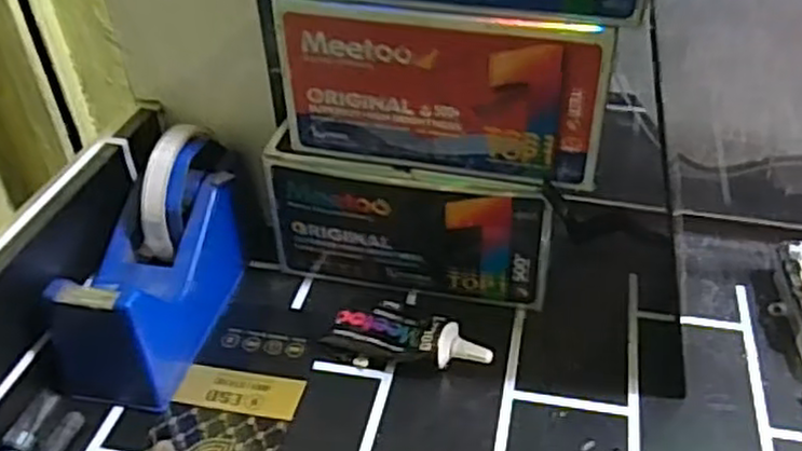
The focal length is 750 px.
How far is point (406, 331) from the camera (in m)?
0.435
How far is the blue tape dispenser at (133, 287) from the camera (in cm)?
44.4
